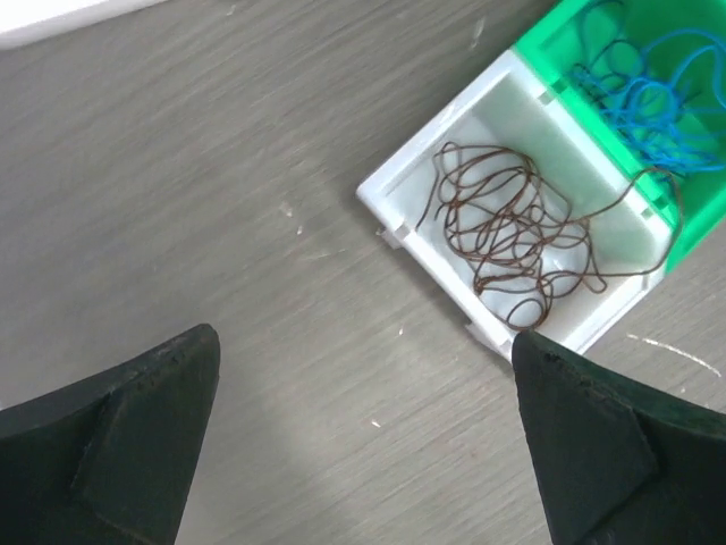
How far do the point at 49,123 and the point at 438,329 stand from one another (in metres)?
0.310

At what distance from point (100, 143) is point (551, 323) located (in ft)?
1.119

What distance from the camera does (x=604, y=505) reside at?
88 millimetres

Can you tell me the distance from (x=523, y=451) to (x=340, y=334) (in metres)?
0.160

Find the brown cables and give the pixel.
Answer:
(509, 227)

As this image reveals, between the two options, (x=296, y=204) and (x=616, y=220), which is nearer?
(x=616, y=220)

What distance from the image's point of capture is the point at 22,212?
0.344 metres

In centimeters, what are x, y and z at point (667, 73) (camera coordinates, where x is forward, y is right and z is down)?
(33.7, 21.3, -13.9)

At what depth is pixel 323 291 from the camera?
0.351 metres

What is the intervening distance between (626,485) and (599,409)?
0.014 metres

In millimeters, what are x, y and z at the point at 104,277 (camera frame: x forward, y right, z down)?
(346, -182, 4)

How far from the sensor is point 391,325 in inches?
13.89

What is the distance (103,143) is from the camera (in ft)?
1.129

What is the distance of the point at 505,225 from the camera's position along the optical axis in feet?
1.156

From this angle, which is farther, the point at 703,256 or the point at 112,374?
the point at 703,256

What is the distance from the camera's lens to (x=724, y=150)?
0.342 metres

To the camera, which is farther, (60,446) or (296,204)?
(296,204)

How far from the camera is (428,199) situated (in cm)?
35.1
